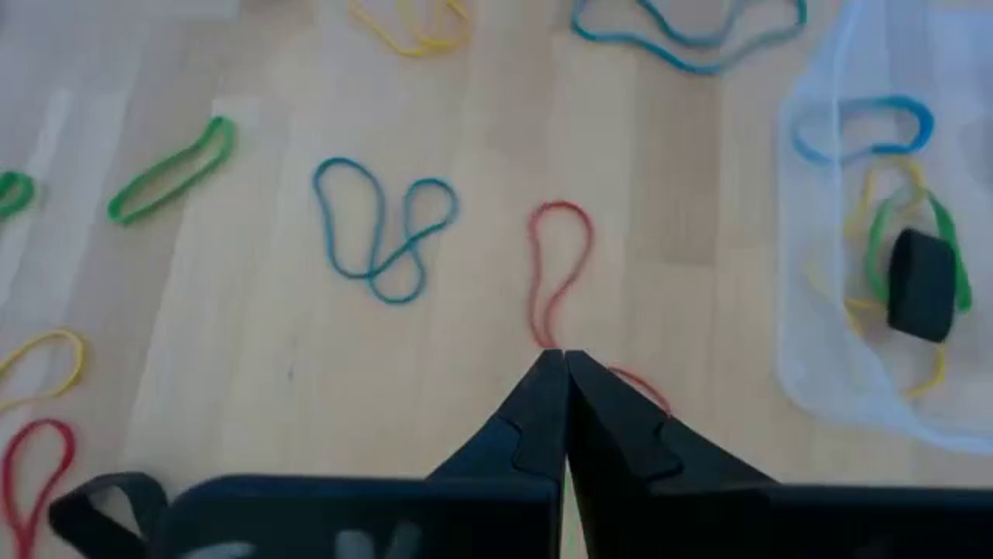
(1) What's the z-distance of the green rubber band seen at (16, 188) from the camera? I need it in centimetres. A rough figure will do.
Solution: 27 cm or so.
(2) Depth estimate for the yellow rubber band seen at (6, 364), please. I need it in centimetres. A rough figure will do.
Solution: Close to 25 cm.
